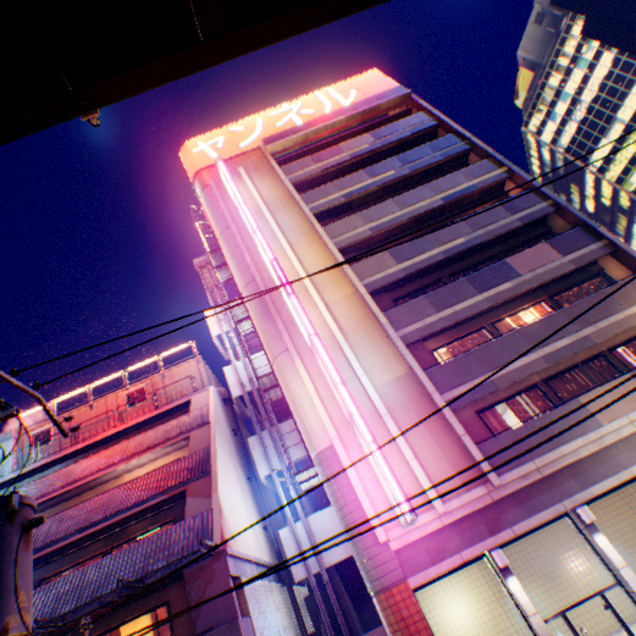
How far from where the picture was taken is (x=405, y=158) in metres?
22.9

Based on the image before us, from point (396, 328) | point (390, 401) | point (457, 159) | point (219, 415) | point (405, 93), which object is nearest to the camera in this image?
point (390, 401)

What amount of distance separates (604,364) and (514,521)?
317 inches

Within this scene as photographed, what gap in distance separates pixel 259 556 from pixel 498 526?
30.3 ft

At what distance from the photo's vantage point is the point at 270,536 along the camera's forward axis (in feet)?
59.9

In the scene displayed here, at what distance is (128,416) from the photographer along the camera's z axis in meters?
22.5

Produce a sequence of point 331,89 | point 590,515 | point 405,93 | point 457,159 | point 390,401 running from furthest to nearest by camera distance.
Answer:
1. point 331,89
2. point 405,93
3. point 457,159
4. point 390,401
5. point 590,515

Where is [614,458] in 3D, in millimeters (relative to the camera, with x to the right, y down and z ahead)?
(9278, 4427, 12758)

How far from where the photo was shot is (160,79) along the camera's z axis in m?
4.19

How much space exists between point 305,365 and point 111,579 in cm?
972

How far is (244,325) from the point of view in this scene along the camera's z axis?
70.7 feet

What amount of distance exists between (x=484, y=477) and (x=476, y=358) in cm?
436

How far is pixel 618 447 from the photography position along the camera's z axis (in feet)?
42.5

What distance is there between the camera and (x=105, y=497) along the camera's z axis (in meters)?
15.7

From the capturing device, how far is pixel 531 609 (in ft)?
35.3

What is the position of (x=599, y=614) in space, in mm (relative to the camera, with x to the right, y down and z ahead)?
(11388, 12052, 16197)

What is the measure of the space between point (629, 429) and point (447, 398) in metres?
5.52

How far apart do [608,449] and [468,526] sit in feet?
17.1

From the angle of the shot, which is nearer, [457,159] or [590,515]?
[590,515]

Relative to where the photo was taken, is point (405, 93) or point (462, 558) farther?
point (405, 93)

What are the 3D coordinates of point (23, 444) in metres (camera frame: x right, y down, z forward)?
(-17.79, 7.64, 22.22)

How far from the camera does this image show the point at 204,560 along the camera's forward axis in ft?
37.8

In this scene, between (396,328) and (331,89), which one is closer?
(396,328)
